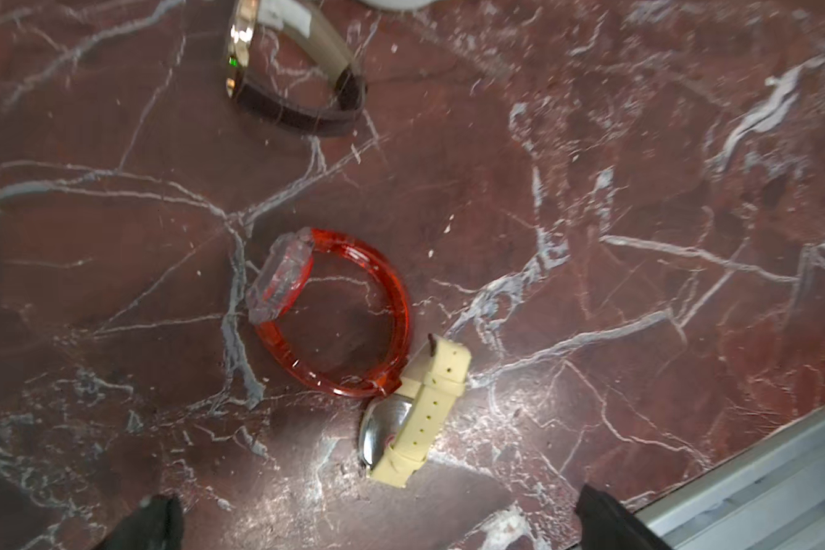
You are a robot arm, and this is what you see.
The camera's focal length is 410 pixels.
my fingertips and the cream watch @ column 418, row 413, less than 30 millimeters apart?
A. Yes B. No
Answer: B
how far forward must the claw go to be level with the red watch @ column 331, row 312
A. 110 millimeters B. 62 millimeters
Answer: A
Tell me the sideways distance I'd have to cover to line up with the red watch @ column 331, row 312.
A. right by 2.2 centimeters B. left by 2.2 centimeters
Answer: B
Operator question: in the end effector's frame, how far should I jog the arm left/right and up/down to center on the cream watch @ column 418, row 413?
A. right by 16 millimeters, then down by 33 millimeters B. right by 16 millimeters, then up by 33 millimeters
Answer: A
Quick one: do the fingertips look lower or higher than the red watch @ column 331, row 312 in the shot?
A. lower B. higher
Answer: A
